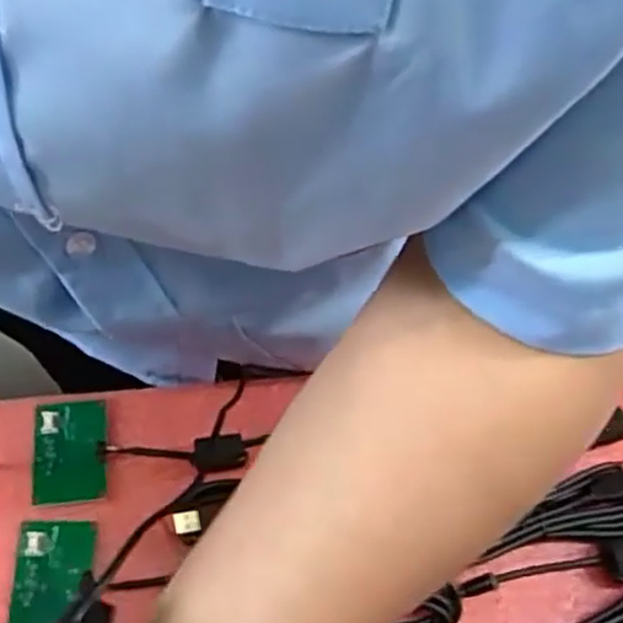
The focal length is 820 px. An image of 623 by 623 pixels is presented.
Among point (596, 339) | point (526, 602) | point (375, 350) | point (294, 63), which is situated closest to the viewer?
point (294, 63)

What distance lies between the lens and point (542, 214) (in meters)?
0.234

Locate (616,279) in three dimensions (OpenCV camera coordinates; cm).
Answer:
(8.8, -0.9, 24.2)

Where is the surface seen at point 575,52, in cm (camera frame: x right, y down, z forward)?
(5.2, -5.1, 17.1)

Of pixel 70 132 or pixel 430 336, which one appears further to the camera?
pixel 430 336

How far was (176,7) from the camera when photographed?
165 mm

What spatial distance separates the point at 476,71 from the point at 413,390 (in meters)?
0.125

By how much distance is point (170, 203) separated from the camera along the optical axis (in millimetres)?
212

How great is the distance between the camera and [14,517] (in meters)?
0.468

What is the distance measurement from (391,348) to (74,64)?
0.145 m

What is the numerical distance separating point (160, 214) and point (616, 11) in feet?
0.380

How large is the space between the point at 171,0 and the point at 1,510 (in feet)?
1.272

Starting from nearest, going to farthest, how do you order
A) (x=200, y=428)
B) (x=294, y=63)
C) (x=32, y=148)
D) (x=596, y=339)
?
1. (x=294, y=63)
2. (x=32, y=148)
3. (x=596, y=339)
4. (x=200, y=428)

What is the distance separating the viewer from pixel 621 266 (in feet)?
0.787

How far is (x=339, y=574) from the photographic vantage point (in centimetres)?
27.4

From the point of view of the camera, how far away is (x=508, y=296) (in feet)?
0.843

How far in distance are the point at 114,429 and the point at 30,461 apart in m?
0.055

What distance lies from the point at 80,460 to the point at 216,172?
33.9 centimetres

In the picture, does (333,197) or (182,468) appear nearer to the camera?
(333,197)

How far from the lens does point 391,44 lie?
16.9cm

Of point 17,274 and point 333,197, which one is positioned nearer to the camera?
point 333,197

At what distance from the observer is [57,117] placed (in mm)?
190

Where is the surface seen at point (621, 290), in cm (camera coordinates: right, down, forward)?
(9.0, -0.5, 24.4)
